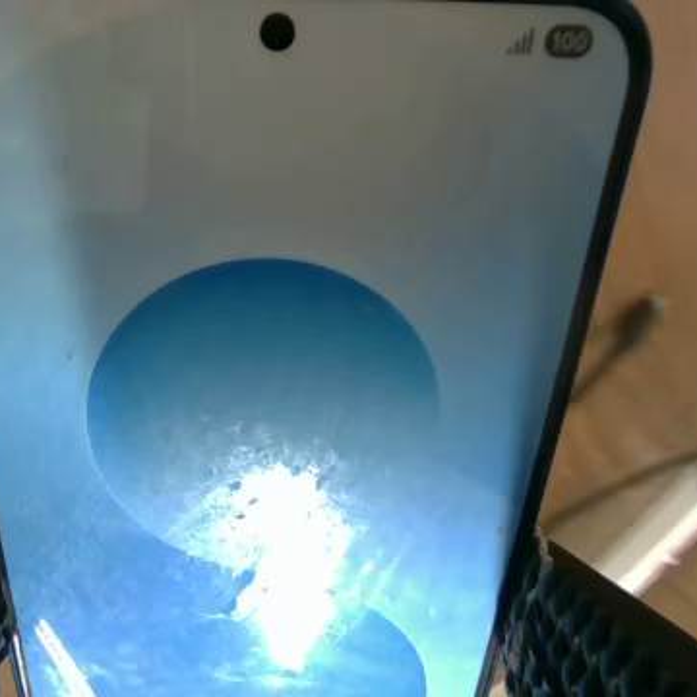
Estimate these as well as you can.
Q1. which way in the cam pic up or down so the jaws face the phone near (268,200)
A1. up

Q2. how much do we shift the wrist sideways to center the fingers on the phone
I need it in millimetres.
A2. right by 1 millimeter

